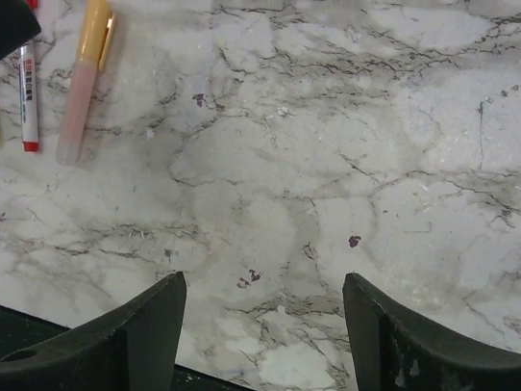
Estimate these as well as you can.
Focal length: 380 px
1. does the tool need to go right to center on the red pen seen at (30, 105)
no
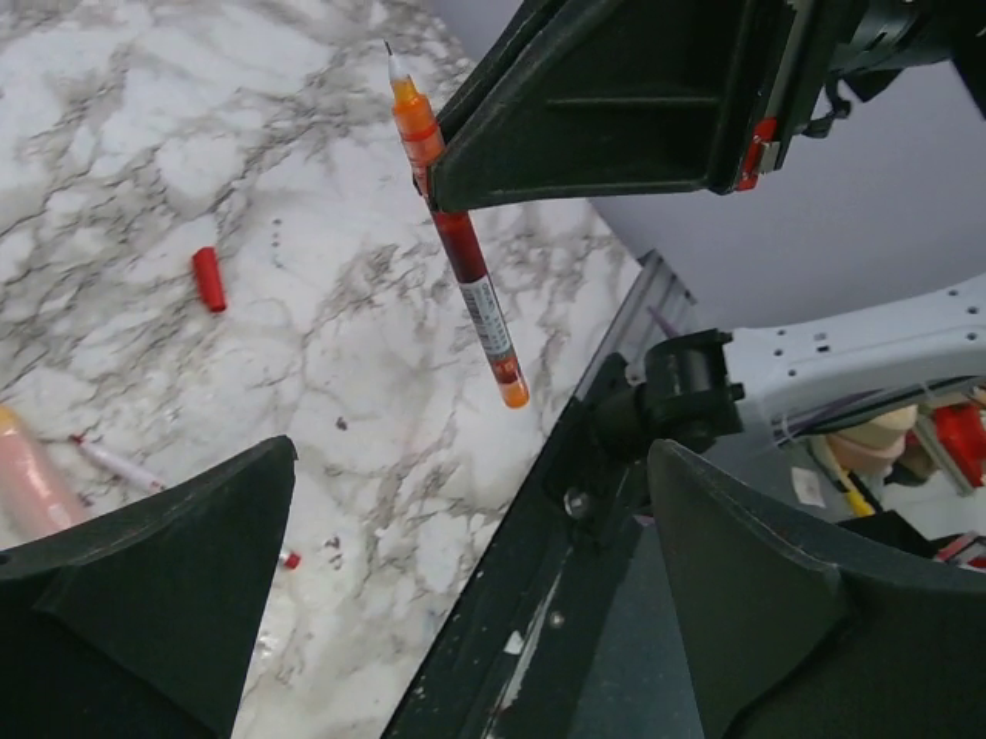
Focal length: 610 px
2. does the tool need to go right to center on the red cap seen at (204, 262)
no
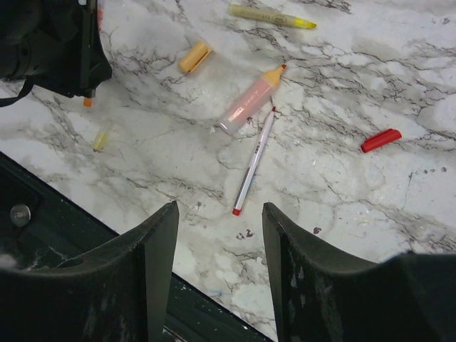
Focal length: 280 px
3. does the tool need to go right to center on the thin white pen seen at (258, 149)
yes
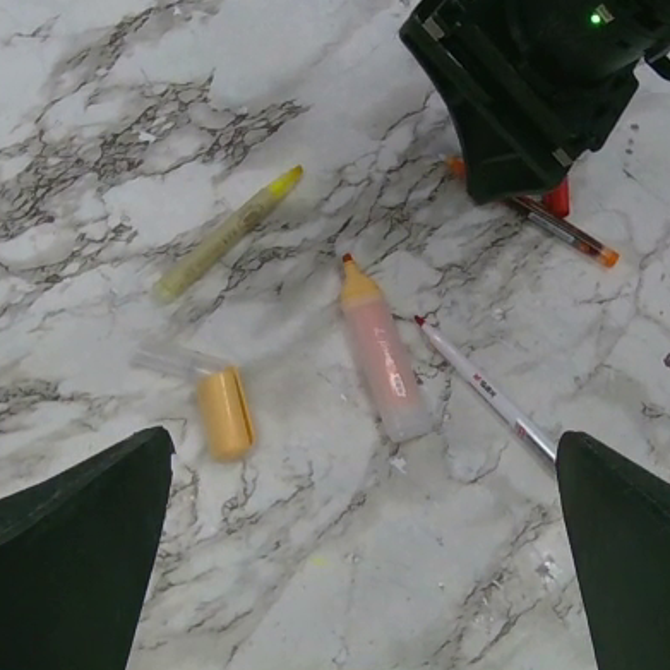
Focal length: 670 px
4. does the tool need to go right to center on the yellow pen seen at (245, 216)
no
